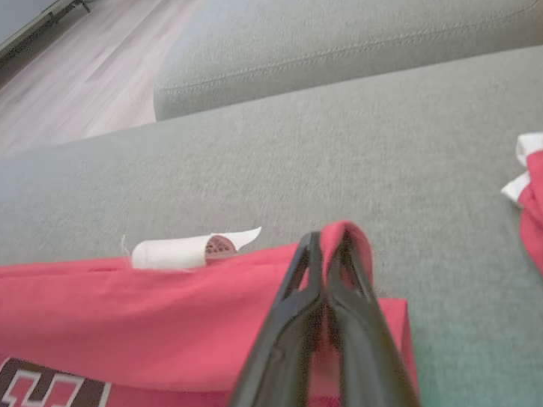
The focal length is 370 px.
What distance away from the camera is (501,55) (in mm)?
273

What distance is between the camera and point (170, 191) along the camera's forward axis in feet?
0.892

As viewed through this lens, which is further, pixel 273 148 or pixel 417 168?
pixel 273 148

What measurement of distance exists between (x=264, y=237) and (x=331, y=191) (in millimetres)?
47

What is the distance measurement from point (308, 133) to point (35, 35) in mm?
3168

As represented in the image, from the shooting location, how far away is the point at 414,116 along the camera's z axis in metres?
0.242

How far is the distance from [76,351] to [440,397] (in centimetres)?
14.9

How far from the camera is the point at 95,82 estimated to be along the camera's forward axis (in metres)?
1.702

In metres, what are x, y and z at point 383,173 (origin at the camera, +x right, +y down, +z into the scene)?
(0.066, -0.018, 0.212)

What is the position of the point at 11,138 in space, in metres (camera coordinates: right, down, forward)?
(-1.032, -0.258, 1.608)

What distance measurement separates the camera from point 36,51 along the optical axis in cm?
244.0

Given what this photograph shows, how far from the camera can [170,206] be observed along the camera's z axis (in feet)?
0.851

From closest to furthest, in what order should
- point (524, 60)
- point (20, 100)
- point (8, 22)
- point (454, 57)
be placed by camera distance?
point (524, 60), point (454, 57), point (20, 100), point (8, 22)

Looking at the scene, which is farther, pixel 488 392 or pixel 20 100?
pixel 20 100

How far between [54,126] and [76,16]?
1.659 metres

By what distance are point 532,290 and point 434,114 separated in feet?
0.450

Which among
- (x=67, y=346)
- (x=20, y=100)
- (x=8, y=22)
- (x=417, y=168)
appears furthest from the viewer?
(x=8, y=22)

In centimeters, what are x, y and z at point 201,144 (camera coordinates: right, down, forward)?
(-5.6, -4.8, 31.3)

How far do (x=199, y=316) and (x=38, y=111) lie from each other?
189.5cm

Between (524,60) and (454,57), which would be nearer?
(524,60)

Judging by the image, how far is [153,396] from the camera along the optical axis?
164mm

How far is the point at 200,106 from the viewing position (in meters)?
0.525

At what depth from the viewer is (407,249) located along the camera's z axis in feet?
0.566
